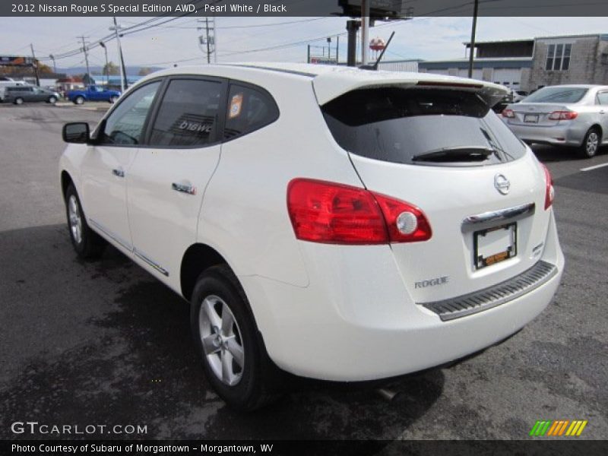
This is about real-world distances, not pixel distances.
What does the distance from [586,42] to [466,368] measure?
215 ft

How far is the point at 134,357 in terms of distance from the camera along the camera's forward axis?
3023 millimetres

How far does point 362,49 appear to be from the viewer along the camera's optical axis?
23.7 m

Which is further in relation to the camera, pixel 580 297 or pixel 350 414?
pixel 580 297

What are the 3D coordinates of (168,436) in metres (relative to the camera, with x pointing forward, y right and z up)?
(2.35, -0.66, -1.01)

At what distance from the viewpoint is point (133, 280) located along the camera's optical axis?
14.0ft

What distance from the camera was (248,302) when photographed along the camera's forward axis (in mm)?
2240

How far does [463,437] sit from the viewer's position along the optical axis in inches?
92.6

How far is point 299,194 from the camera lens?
1980 millimetres

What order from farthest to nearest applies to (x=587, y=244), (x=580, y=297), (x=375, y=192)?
(x=587, y=244) > (x=580, y=297) > (x=375, y=192)

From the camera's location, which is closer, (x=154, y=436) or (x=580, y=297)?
(x=154, y=436)

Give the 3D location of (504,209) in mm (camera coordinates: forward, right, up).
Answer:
(2264, 938, 87)

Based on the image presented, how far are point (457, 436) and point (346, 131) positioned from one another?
157 cm

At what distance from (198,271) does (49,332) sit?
1311 mm

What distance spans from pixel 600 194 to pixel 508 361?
5.79 meters

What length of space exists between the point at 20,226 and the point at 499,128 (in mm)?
5535

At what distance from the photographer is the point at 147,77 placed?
3482 mm

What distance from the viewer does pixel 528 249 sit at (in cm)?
249

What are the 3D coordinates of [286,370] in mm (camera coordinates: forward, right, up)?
(2096, -77, -618)

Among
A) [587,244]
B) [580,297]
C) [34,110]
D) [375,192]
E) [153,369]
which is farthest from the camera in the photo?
[34,110]

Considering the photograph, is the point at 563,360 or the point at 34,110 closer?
the point at 563,360

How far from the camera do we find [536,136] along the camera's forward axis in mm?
10414

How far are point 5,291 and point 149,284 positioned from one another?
115 cm
